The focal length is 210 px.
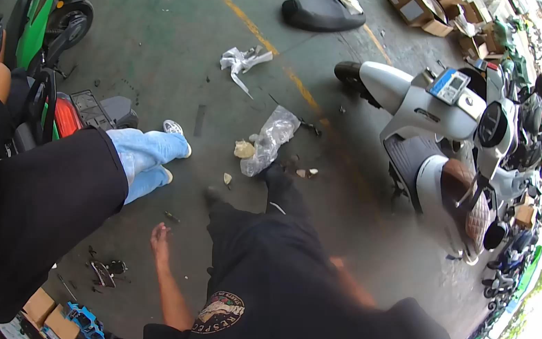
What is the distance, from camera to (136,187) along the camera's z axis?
862 millimetres

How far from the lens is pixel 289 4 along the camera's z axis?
1138mm

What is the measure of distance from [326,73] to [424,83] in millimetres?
724

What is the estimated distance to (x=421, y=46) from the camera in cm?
140.5

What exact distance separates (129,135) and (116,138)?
0.359 ft

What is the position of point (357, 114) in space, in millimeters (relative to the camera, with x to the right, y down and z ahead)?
(617, -384, 1383)

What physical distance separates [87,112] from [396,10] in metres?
2.449

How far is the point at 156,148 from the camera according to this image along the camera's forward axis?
787 mm

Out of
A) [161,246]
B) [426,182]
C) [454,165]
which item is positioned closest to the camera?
[161,246]

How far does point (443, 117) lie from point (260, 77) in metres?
1.075

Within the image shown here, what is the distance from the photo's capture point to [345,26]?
1.249m

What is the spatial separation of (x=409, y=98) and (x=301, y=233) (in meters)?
0.793

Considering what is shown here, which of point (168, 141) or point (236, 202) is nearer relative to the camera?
point (168, 141)

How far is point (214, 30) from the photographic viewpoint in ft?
3.789

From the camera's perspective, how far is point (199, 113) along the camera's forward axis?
4.116 ft

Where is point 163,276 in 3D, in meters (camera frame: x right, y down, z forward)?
(-0.284, 0.285, 0.460)

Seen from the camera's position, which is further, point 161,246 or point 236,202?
point 236,202

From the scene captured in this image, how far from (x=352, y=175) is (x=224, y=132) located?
0.959 meters

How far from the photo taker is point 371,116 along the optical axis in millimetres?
1356

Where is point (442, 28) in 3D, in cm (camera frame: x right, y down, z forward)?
(164.6, -133.2, 116.1)

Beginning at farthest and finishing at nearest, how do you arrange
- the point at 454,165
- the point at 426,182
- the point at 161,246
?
the point at 426,182 > the point at 454,165 > the point at 161,246

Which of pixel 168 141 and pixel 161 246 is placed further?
pixel 168 141

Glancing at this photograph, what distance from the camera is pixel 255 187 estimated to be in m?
1.331
